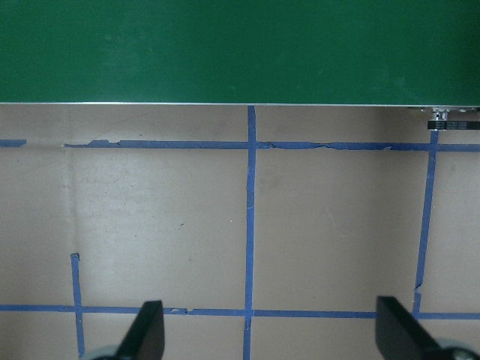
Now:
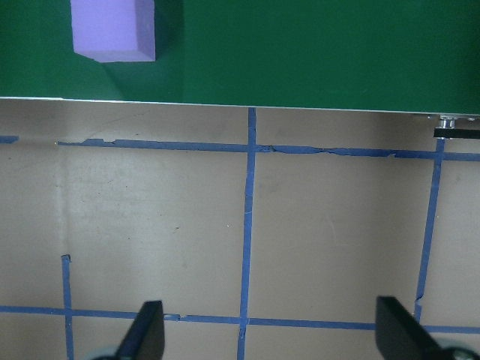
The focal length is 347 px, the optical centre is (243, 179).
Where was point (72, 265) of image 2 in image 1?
[81, 263]
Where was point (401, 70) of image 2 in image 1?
[394, 65]
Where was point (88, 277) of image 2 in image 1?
[97, 274]
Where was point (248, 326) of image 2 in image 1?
[253, 318]
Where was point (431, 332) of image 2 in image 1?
[431, 319]
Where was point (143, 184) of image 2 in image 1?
[148, 182]
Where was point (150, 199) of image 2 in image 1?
[155, 197]
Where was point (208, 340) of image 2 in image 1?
[215, 332]
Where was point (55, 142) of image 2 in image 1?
[62, 145]
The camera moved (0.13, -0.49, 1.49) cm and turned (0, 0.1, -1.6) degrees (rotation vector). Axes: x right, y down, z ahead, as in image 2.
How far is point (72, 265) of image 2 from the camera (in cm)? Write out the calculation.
Same point in image 1: (81, 263)
Lens distortion: small
Corrected for the turn = (81, 263) rotated by (0, -0.1, 1.6) degrees = (78, 259)
Parallax in x = 78 - 72 = 6 px, too small to triangulate
Estimated depth: about 48.1 cm
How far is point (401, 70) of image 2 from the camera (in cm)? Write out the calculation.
Same point in image 1: (394, 65)
Lens distortion: small
Corrected for the turn = (394, 65) rotated by (0, -0.1, 1.6) degrees = (396, 69)
Parallax in x = 396 - 401 = -5 px, too small to triangulate
Estimated depth: about 36.0 cm
